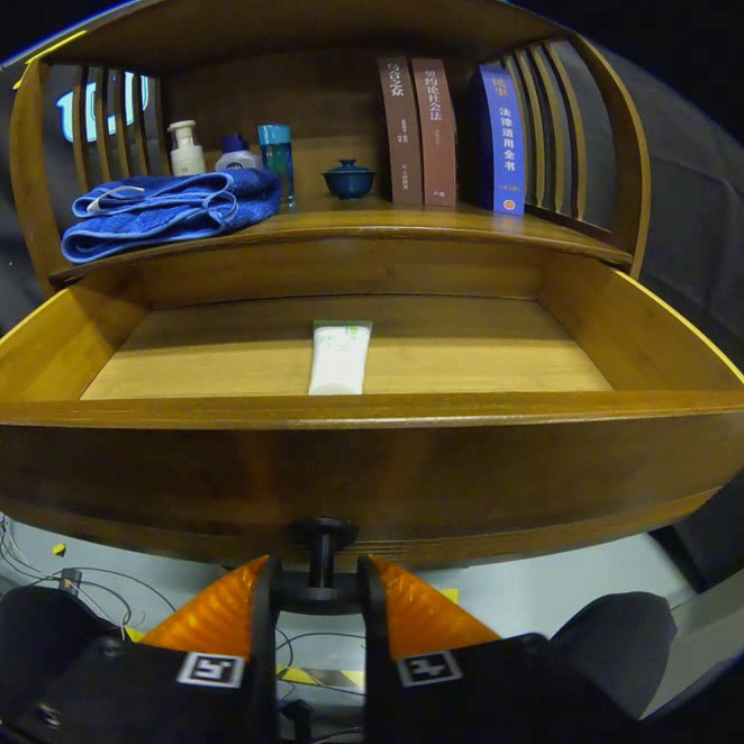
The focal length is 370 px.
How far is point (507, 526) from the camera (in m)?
0.130
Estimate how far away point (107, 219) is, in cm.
23.1
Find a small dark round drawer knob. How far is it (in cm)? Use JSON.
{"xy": [321, 541], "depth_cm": 12.5}
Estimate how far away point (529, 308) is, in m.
0.359
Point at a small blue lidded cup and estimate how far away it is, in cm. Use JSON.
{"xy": [348, 179], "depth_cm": 37.5}
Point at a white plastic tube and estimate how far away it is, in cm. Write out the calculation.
Pixel: (339, 356)
Edges: (312, 356), (366, 360)
Size in the image = √((366 - 312)² + (360 - 356)²) = 54 px
True size ≈ 4.4 cm
Distance = focal length · true size / size in the image = 370 · 4.4 / 54 = 30.1 cm
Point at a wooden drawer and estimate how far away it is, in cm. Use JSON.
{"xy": [337, 465], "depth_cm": 11.0}
